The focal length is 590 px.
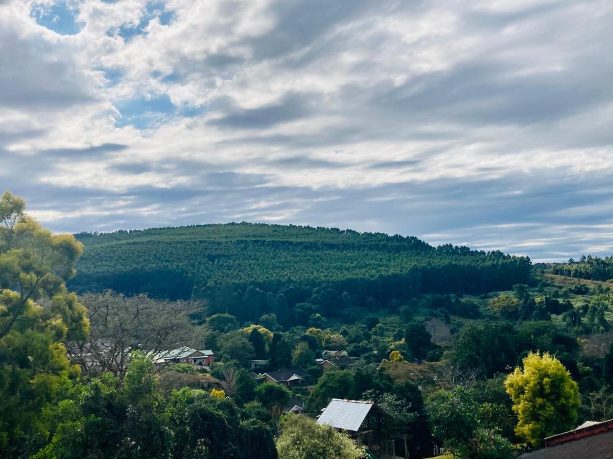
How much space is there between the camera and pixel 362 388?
1276 inches

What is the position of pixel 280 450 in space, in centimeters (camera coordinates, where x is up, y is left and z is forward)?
(-764, 91, 2023)

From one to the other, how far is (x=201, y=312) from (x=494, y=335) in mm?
44683

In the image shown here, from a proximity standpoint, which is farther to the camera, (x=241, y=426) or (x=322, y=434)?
(x=322, y=434)

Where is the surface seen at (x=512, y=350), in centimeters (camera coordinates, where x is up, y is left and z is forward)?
(-844, -1435, 4081)

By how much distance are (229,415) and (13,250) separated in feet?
25.1

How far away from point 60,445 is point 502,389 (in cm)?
2212

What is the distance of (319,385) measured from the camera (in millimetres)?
36375

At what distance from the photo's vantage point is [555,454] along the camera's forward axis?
16000mm

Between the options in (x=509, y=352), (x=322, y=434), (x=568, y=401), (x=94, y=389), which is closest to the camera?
(x=94, y=389)

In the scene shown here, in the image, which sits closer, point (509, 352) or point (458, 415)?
point (458, 415)

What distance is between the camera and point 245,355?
55.3 metres

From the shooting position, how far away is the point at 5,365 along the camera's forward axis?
14.8 m

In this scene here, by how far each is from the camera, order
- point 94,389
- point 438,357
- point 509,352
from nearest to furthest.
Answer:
1. point 94,389
2. point 509,352
3. point 438,357

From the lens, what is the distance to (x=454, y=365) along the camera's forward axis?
4131 cm

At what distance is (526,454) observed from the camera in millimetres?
19359

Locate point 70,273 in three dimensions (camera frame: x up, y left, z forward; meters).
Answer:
(-1.32, 7.12, 17.72)

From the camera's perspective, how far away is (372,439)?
25.6 m

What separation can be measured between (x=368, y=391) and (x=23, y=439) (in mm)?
19039

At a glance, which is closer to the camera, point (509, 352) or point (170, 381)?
point (170, 381)

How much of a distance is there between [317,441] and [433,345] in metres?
38.4

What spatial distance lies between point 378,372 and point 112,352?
19402mm

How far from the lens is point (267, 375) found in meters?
53.2
